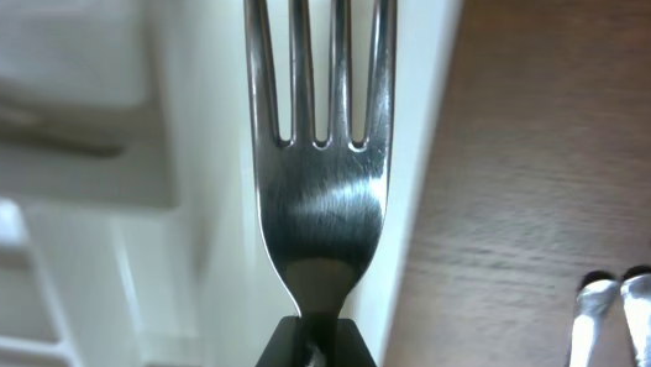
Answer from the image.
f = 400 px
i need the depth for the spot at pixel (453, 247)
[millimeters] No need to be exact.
224
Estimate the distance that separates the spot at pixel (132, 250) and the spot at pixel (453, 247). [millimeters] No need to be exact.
192
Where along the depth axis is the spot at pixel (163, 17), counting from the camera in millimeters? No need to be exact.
180
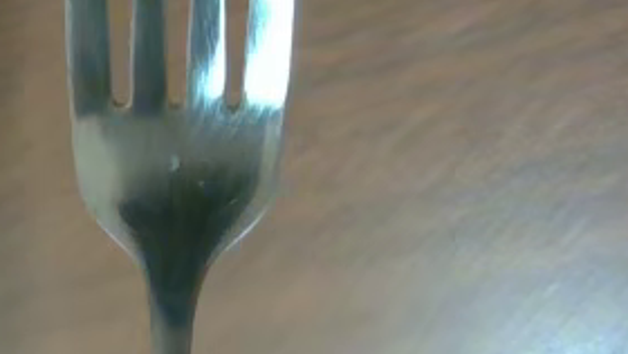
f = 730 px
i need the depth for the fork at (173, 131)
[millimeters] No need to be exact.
78
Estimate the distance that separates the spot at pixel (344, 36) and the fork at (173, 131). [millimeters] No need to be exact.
80
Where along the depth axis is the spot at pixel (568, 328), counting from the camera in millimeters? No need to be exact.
168
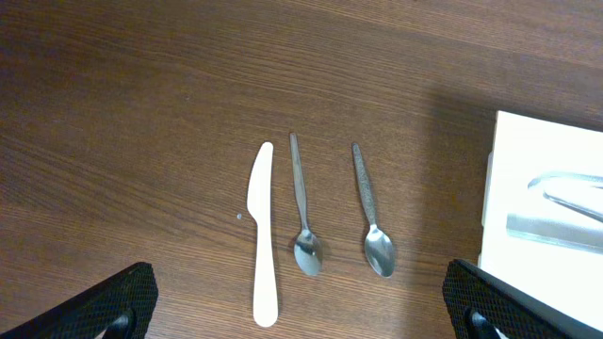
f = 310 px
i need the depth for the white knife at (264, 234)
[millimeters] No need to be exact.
296
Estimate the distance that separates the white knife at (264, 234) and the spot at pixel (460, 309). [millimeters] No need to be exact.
226
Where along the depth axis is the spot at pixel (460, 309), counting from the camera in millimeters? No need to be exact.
87
